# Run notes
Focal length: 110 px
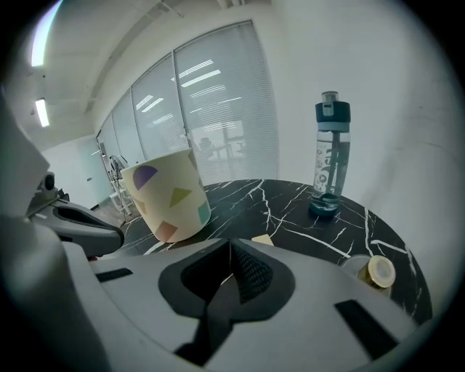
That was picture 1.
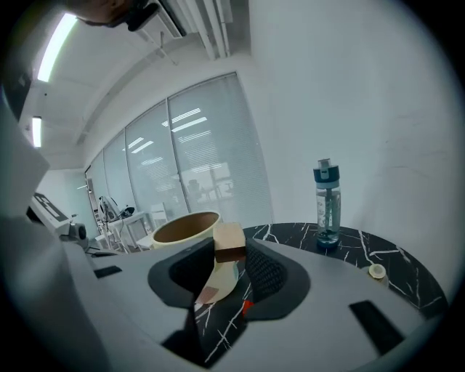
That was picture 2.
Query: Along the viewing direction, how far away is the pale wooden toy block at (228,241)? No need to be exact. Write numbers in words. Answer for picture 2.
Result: one hundred millimetres
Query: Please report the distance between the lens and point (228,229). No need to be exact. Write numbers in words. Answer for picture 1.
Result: two hundred forty-one millimetres
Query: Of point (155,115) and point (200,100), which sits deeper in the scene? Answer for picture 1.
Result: point (155,115)
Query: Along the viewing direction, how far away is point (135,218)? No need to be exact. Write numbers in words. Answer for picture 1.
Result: three hundred thirty-eight millimetres
